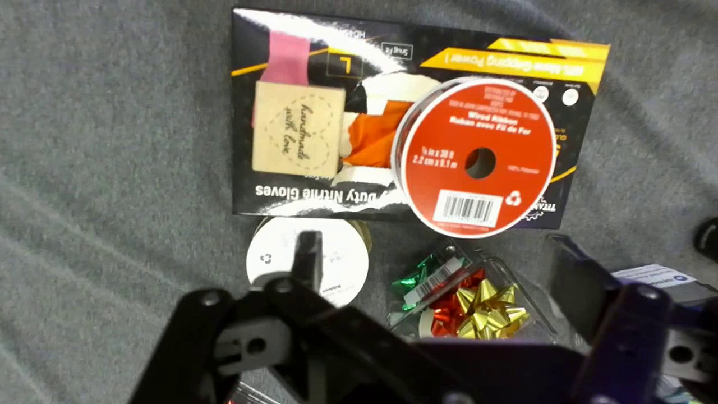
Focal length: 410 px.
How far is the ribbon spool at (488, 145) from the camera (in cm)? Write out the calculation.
Actual size: about 9.9 cm
Endpoints: (409, 205), (542, 105)
Apparent size = sqrt((542 - 409)^2 + (205 - 105)^2) = 166 px
Depth = focal length * actual size / apparent size = 410 * 9.9 / 166 = 24.5 cm
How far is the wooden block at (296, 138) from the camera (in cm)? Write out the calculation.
Actual size: about 5.1 cm
Endpoints: (293, 174), (301, 86)
Apparent size = sqrt((301 - 293)^2 + (174 - 86)^2) = 88 px
Depth = focal length * actual size / apparent size = 410 * 5.1 / 88 = 23.8 cm
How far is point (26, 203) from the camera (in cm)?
32.4
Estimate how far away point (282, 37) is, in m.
0.248
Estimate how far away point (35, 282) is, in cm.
34.6
